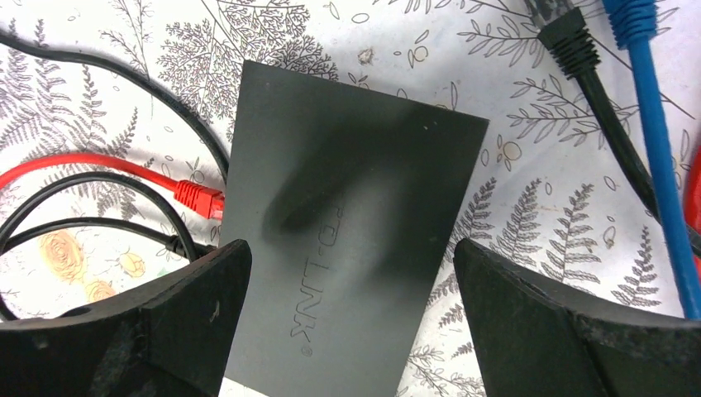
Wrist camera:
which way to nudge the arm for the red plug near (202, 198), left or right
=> left
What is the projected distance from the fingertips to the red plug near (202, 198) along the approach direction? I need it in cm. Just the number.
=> 3.2
